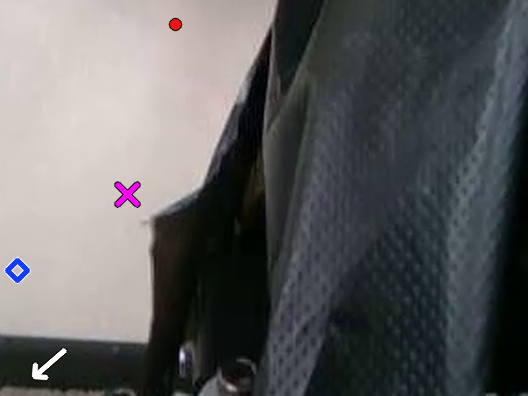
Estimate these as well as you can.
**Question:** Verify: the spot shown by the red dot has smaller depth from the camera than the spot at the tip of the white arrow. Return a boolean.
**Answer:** true

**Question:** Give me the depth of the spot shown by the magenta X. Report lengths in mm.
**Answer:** 482

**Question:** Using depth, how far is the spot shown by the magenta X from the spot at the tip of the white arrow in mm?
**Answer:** 186

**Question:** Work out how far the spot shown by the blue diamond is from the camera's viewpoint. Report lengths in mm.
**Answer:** 494

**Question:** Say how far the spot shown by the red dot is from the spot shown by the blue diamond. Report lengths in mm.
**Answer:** 217

